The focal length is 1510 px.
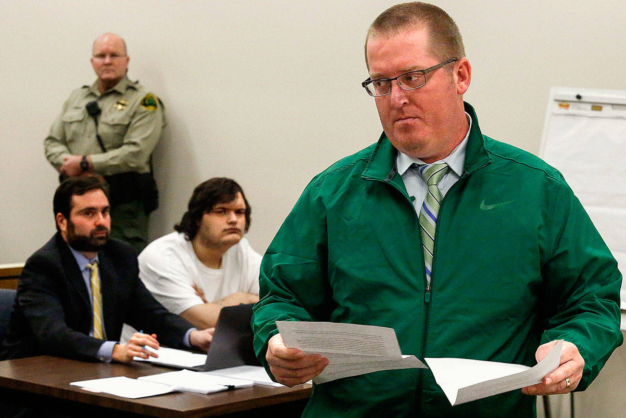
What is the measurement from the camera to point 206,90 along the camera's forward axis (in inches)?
448

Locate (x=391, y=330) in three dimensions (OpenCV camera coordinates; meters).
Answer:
(0.13, 0.20, 2.46)

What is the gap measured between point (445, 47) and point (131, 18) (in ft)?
30.4

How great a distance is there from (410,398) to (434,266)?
257mm

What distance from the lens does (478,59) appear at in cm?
858

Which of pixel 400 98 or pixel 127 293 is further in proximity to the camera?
pixel 127 293

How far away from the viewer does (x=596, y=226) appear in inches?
259

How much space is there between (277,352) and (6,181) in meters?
11.1

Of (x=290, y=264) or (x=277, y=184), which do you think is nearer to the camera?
(x=290, y=264)

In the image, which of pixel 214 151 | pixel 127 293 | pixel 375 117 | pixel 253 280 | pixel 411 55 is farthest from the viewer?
pixel 214 151

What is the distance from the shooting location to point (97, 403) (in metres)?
4.57

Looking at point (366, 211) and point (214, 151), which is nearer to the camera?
point (366, 211)

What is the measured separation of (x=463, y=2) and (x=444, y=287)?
6.01 meters

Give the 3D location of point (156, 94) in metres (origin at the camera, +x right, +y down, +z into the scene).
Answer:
(-1.23, -0.90, 11.98)

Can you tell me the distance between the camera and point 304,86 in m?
10.3

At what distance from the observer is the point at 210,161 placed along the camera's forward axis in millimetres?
11430

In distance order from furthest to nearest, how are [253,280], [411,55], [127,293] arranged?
[253,280], [127,293], [411,55]

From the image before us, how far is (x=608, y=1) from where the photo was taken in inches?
302

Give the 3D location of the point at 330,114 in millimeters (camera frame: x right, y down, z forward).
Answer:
(114, -625, 10078)

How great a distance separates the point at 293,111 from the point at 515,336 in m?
7.68

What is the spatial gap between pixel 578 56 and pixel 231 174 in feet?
12.9

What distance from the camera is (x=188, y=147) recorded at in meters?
11.7

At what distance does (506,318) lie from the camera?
112 inches
